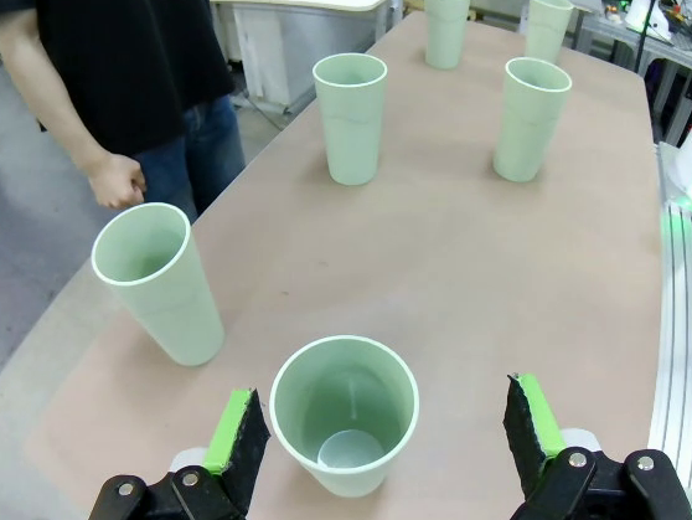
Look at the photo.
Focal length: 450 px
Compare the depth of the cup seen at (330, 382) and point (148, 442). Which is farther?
point (148, 442)

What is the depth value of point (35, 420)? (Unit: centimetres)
127

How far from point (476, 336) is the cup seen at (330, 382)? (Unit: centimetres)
20

